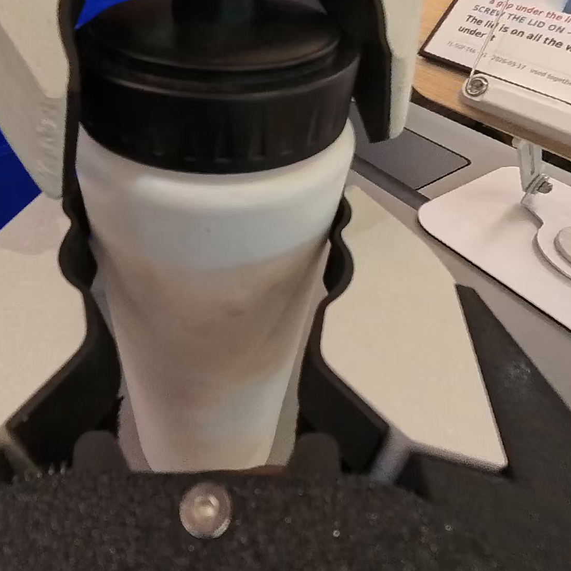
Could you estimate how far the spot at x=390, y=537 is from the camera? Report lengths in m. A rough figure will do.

Approx. 0.06 metres.

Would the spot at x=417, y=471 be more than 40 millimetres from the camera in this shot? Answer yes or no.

Yes.

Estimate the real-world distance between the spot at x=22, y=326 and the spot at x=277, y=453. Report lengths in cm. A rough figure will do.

Approx. 19 centimetres.

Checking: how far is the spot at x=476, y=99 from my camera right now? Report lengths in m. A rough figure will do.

Approx. 0.25 metres.

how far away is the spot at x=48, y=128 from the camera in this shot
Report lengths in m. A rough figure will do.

Approx. 0.06 metres.

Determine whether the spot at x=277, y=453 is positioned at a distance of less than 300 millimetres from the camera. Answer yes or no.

Yes.

